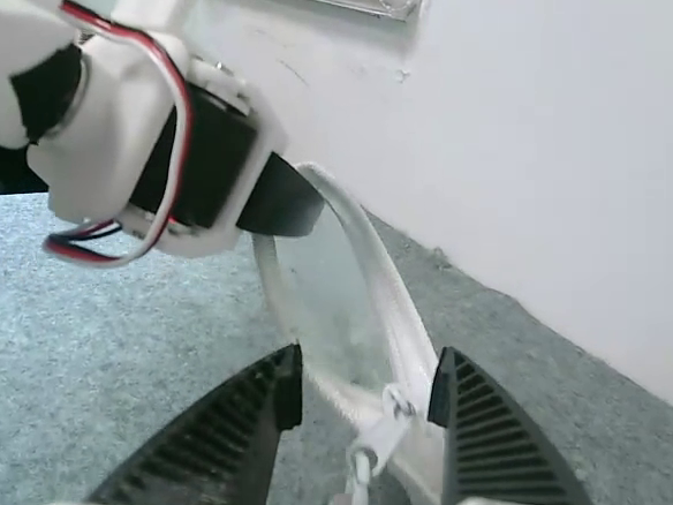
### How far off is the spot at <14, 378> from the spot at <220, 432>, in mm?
299

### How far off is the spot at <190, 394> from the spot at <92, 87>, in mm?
253

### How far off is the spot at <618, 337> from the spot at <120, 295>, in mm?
422

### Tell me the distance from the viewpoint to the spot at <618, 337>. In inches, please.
17.9

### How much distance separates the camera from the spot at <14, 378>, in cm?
32.9

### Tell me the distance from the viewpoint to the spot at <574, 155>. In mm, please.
475

